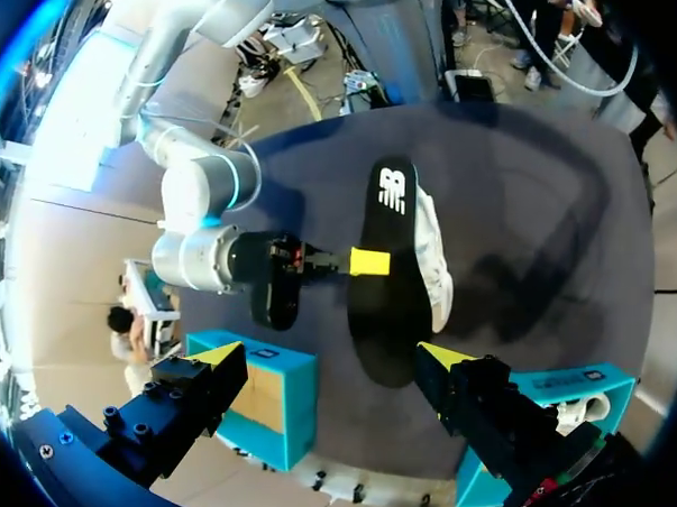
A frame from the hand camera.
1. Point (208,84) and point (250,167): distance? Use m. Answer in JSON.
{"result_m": 2.435}
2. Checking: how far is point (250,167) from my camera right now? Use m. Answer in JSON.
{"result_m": 0.383}
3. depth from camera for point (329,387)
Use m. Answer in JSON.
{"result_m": 0.517}
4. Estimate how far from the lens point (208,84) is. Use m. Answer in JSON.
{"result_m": 1.739}
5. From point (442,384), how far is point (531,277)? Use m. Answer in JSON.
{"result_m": 0.462}
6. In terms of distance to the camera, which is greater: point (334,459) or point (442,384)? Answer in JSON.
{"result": "point (334,459)"}
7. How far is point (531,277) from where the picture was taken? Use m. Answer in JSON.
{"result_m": 0.368}
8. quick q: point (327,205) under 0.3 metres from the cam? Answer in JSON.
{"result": false}
